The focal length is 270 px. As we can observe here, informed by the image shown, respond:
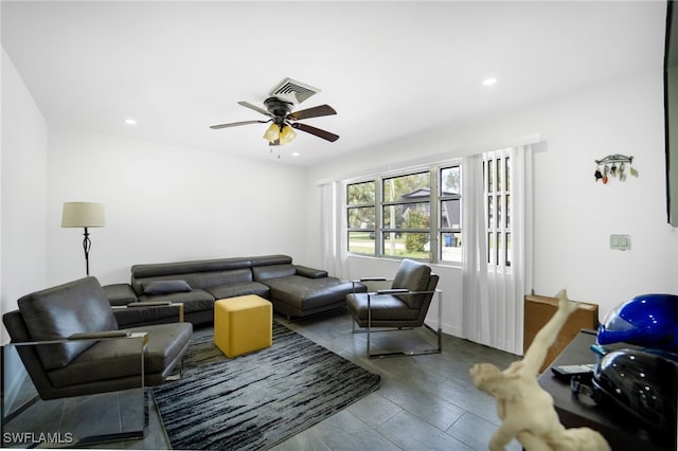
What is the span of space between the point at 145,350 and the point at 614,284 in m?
3.64

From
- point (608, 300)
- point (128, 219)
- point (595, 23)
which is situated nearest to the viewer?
point (595, 23)

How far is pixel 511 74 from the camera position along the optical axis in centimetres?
219

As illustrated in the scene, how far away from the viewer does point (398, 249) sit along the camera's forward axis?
4.24 meters

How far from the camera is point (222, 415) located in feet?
6.15

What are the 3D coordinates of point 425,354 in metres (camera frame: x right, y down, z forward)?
(0.87, 1.30, 2.78)

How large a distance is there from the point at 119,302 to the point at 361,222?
3434mm

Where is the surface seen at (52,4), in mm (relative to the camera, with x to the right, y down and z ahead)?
(-1593, -1228, 1524)

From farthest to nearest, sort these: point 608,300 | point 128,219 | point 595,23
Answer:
point 128,219, point 608,300, point 595,23

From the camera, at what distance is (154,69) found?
2125 mm

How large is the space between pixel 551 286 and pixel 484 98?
1.91 meters

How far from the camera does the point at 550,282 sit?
264 cm

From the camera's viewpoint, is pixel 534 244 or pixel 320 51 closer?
pixel 320 51

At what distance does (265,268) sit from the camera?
15.5ft

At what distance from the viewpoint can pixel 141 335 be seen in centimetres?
181

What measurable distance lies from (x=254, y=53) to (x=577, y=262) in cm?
320

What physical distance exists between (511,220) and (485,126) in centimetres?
108

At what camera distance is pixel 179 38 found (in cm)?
178

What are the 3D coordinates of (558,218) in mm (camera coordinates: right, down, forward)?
(2075, -65, 2588)

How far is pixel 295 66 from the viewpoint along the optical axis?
2.07 metres

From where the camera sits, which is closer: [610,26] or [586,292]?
[610,26]

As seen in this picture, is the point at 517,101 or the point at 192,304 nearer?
the point at 517,101

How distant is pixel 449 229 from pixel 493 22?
7.64 ft
